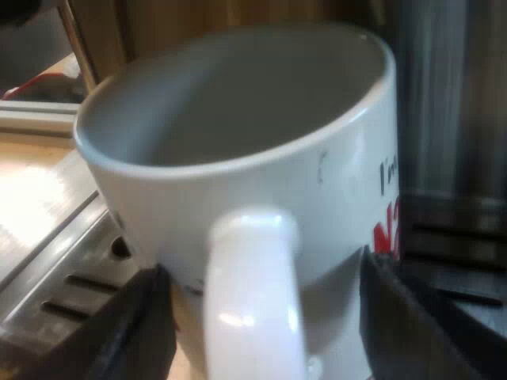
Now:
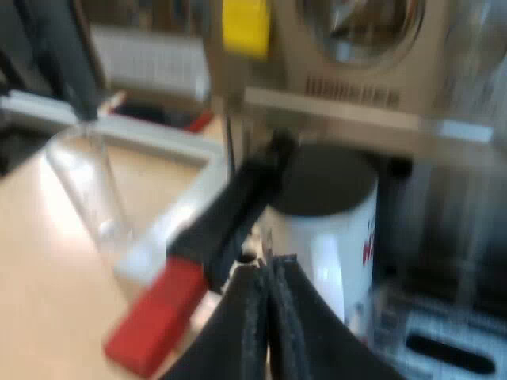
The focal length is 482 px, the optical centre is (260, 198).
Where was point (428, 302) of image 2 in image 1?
[463, 283]
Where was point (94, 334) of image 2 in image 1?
out of view
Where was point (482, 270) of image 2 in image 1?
out of view
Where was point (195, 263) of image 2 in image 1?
out of view
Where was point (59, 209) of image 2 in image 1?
out of view
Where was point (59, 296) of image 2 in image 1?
out of view
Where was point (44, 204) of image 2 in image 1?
out of view
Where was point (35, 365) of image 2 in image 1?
out of view
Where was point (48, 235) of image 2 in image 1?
out of view
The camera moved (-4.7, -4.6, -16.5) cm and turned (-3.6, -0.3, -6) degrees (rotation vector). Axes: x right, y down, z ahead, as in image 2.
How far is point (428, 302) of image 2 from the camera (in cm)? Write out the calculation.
In image 1: (463, 283)
Lens distortion: small
Corrected for the turn = (463, 283) rotated by (3.6, 0.3, 6) degrees = (455, 273)
Shift in y = 273 - 302 = -29 px
Pixels from centre = 273 - 198 = 75 px
Depth = (focal length × move down - pixels from centre × move ahead) / shift = (482 × (-4.6) - 75 × (-16.5)) / (-29) = (-2217.2 - (-1237.5)) / (-29) = -979.7 / (-29) = 33.8 cm
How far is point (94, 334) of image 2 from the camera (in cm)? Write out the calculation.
In image 1: out of view, so can't triangulate
Depth ≈ 42.7 cm
